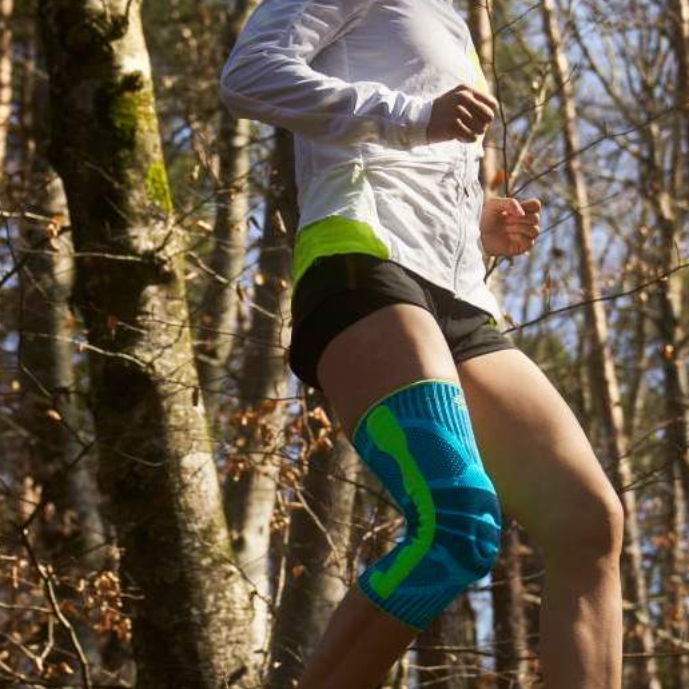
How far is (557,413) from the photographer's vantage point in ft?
9.76

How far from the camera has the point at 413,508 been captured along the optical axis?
2.73 metres

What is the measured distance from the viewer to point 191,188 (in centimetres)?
659

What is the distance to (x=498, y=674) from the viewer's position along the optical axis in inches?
212

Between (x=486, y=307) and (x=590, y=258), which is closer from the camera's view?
(x=486, y=307)

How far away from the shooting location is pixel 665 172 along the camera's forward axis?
17.4m

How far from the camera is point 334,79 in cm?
287

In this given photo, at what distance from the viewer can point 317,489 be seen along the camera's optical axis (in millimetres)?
6424

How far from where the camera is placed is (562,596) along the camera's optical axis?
2.80 meters

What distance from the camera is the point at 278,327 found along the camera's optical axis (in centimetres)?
540

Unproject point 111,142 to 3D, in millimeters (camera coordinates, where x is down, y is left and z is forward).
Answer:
(-635, 732, 4449)

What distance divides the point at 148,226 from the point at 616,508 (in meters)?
2.11

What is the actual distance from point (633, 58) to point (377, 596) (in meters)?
14.3

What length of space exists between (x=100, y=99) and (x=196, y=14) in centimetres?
681

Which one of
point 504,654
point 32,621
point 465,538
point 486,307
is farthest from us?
point 32,621

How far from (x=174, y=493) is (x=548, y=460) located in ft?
5.39

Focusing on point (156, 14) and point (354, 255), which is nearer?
point (354, 255)

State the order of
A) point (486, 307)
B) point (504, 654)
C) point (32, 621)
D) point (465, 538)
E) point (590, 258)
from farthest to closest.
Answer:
point (590, 258)
point (32, 621)
point (504, 654)
point (486, 307)
point (465, 538)

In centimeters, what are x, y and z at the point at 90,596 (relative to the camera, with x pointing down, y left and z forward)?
(107, 108, 582)

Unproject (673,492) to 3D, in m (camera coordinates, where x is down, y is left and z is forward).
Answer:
(1.72, -3.86, 15.80)

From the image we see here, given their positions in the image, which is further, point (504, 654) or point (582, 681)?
point (504, 654)

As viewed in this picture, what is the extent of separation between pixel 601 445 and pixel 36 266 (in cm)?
1035

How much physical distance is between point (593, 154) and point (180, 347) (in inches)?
503
